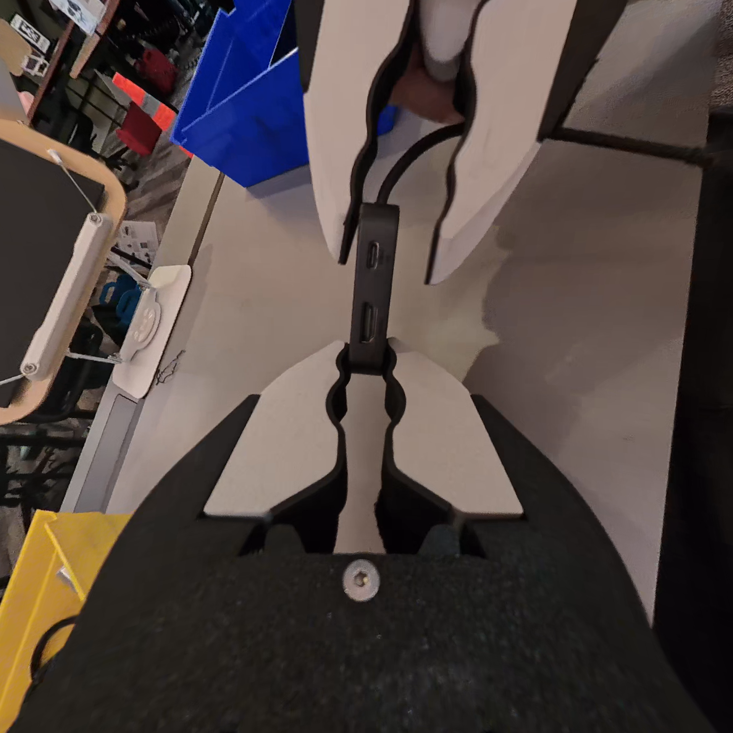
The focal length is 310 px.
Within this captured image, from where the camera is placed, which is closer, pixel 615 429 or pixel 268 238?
pixel 615 429

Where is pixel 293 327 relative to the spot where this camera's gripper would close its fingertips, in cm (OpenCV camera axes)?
(-7.7, -3.2, 18.2)

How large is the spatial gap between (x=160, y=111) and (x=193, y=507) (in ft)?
7.01

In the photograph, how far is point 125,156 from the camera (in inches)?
158.24

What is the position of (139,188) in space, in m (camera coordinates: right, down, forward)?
(-2.474, -1.944, 3.357)

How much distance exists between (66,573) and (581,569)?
1.263 feet

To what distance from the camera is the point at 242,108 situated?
319 mm

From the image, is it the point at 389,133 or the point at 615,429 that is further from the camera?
the point at 389,133

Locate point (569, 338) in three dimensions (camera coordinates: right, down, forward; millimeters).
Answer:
(121, -17, 183)

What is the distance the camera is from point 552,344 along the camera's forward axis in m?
0.19

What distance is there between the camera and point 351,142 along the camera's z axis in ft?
0.35

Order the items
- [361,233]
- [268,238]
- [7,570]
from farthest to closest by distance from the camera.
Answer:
[7,570]
[268,238]
[361,233]

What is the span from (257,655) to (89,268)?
49.3 cm

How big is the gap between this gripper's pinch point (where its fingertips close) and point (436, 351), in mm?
101

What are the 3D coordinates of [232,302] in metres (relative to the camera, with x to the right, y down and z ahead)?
(-0.177, -0.084, 0.405)

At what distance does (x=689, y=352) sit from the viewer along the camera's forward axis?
0.21 metres

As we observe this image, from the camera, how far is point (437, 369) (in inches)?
4.16

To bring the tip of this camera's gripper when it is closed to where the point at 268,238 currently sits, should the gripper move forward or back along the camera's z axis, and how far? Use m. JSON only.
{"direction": "forward", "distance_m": 0.253}

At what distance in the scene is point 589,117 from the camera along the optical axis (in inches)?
8.29

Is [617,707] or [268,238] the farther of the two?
[268,238]

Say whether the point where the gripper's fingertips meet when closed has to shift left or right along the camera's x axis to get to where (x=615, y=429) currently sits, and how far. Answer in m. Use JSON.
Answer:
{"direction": "right", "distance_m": 0.132}

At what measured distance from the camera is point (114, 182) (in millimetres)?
394

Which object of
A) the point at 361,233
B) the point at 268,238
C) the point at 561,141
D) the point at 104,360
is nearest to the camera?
the point at 361,233

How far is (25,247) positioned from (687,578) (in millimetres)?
618

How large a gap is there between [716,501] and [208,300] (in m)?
0.51

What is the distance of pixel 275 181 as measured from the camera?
1.394 feet

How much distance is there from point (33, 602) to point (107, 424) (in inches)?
10.88
